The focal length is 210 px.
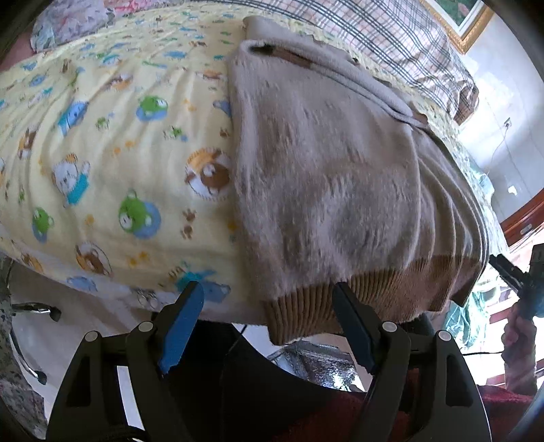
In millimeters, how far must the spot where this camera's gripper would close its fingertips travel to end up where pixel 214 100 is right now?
153

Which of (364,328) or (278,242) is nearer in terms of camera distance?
(364,328)

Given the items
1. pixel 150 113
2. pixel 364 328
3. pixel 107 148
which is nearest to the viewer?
pixel 364 328

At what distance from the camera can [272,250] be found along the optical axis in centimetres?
11.9

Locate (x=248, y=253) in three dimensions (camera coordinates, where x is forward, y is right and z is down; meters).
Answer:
(0.117, -0.011, 0.012)

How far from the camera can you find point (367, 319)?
3.01 inches

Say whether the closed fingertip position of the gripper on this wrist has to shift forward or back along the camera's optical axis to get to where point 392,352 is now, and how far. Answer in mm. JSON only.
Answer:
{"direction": "back", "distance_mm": 75}

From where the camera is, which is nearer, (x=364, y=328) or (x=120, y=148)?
(x=364, y=328)

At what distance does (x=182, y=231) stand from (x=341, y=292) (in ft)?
0.299

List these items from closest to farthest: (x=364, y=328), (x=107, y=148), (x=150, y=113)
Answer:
1. (x=364, y=328)
2. (x=107, y=148)
3. (x=150, y=113)

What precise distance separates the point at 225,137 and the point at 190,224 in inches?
2.70

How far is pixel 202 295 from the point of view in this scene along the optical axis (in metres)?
0.105

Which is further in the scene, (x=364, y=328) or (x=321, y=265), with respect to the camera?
(x=321, y=265)

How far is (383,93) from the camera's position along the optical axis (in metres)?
0.301

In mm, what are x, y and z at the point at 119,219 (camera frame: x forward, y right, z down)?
(100, -86, -7)

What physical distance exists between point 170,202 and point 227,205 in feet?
0.109

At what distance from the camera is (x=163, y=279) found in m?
0.112

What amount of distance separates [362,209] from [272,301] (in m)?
0.086

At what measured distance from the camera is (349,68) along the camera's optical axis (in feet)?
0.867

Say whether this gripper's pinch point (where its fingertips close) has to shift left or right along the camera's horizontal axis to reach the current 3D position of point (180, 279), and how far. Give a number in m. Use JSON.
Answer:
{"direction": "left", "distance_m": 0.051}

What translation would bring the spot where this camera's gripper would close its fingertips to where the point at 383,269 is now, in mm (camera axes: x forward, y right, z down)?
(16, 91, -4)

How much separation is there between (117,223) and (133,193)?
20 mm

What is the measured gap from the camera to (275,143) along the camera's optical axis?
13.9 centimetres

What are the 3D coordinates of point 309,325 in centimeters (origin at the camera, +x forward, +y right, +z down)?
(12.5, 2.7, 6.1)

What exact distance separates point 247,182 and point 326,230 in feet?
0.185

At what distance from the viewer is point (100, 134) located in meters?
0.106

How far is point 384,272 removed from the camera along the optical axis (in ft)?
0.480
